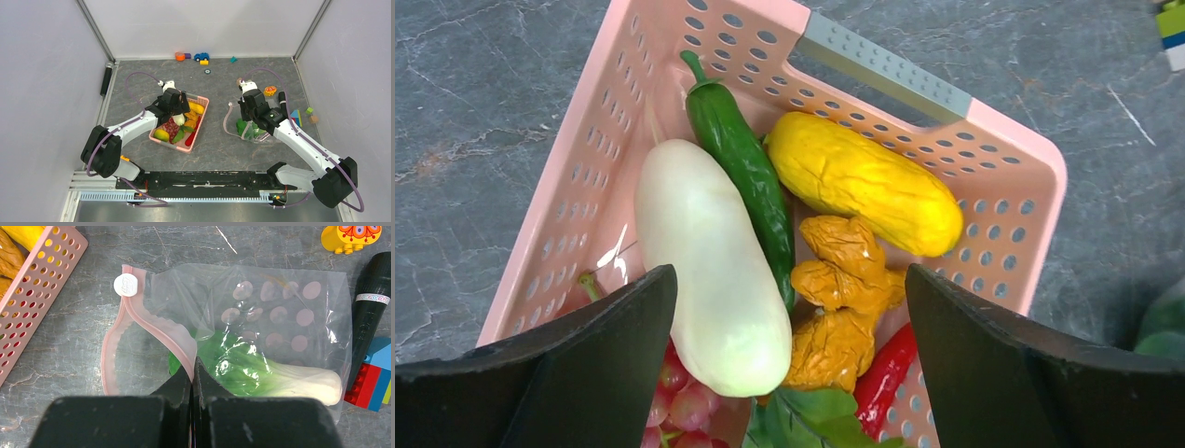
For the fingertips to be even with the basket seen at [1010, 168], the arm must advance 7.1 cm.
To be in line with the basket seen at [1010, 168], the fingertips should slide 11.2 cm right.
